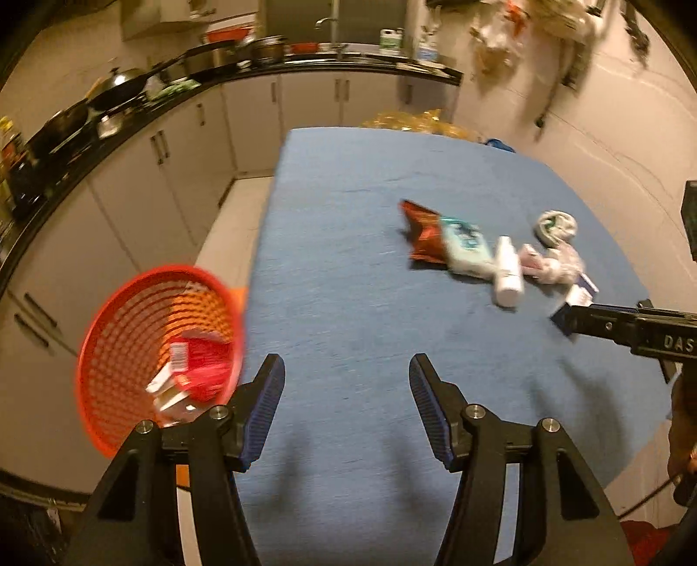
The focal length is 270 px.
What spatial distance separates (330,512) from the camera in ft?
0.429

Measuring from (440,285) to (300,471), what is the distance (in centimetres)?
20.5

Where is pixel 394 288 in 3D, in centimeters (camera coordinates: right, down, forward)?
(4.4, -0.1, 24.7)

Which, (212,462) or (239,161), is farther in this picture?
(239,161)

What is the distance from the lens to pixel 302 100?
1.265m

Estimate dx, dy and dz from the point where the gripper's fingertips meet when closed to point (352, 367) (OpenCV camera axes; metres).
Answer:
(0.004, 0.024, 0.067)

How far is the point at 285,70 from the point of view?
1.098m

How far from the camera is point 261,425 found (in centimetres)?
8.1

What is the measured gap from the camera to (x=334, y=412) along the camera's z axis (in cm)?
17.5

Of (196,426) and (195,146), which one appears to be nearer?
(196,426)

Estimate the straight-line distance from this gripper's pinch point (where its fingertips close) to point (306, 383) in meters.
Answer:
0.073

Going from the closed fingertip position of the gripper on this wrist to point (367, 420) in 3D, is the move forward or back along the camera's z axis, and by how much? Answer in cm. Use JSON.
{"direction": "forward", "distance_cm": 4.3}

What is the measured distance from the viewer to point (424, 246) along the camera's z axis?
0.254 m

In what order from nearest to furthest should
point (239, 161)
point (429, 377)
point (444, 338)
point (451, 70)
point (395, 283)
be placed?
point (429, 377), point (444, 338), point (395, 283), point (451, 70), point (239, 161)

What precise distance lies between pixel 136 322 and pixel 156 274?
0.073 meters

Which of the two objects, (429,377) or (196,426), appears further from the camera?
(429,377)

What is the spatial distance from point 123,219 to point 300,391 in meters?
0.869

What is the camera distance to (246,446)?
65 mm

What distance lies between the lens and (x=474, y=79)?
3.244ft

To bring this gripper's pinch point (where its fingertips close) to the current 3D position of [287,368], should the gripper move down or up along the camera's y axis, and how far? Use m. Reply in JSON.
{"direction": "down", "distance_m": 0.025}

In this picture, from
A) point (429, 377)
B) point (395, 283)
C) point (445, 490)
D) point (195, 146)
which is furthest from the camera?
point (195, 146)

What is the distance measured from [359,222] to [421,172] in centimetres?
18.5

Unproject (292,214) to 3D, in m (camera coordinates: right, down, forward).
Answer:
(-0.065, -0.090, 0.306)

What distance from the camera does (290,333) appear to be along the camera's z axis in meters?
0.211

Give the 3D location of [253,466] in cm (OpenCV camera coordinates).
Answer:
(-6.4, 12.1, 14.5)

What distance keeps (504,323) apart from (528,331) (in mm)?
32

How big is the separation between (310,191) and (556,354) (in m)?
0.356
